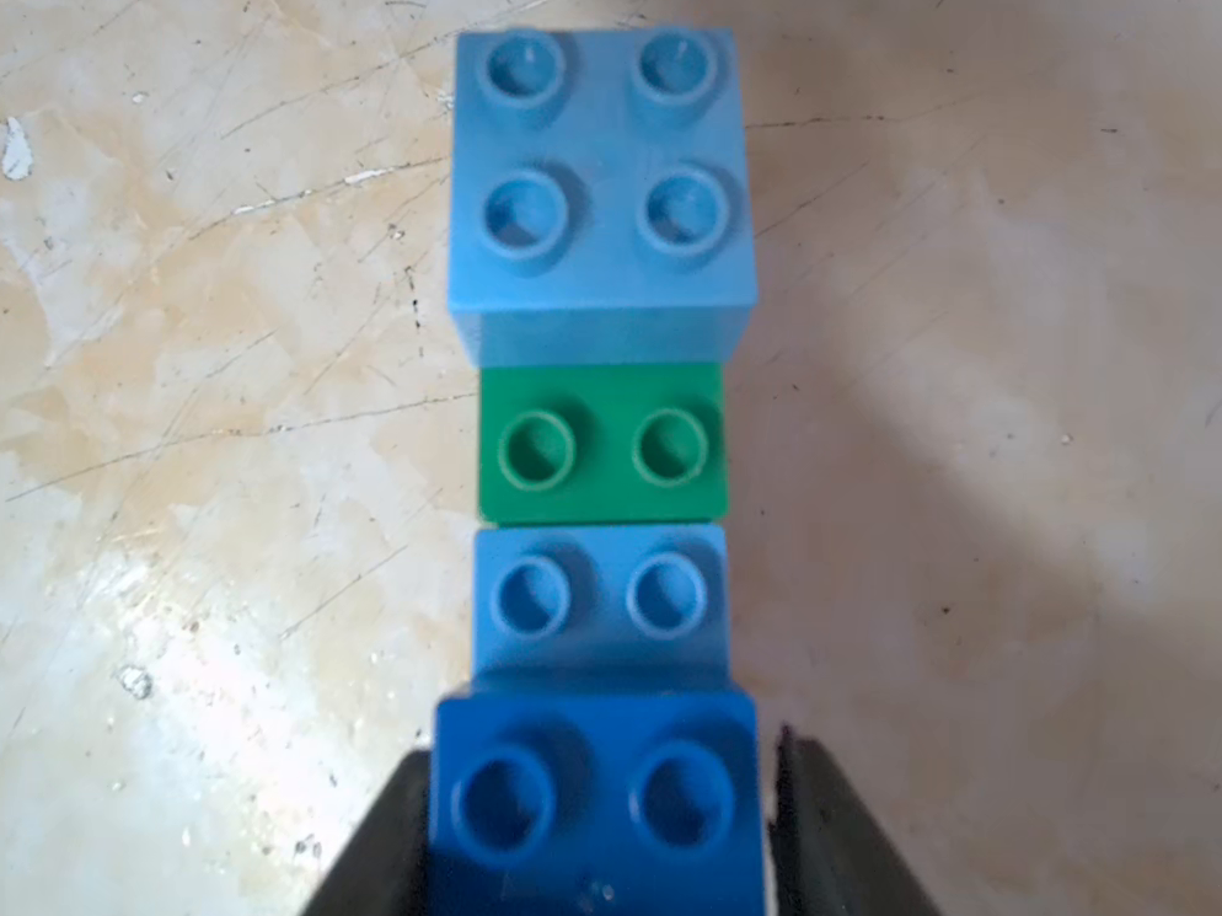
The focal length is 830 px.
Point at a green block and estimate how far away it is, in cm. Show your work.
Location: (599, 439)
Opposite edges: (481, 447), (723, 442)
Span in pixels = √((723 - 481)² + (447 - 442)²) = 242 px
True span ≈ 2.9 cm
Depth = focal length · true span / span in pixels = 830 · 2.9 / 242 = 9.9 cm
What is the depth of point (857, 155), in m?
0.197
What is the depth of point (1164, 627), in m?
0.171
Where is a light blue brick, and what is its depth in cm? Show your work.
Location: (590, 598)
Opposite edges: (474, 606), (726, 604)
Span in pixels = √((726 - 474)² + (606 - 604)²) = 252 px
True span ≈ 2.8 cm
Depth = focal length · true span / span in pixels = 830 · 2.8 / 252 = 9.2 cm
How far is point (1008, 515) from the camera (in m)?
0.177
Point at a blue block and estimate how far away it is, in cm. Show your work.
Location: (599, 219)
Opposite edges: (454, 199), (746, 192)
Span in pixels = √((746 - 454)² + (199 - 192)²) = 292 px
True span ≈ 3.1 cm
Depth = focal length · true span / span in pixels = 830 · 3.1 / 292 = 8.8 cm
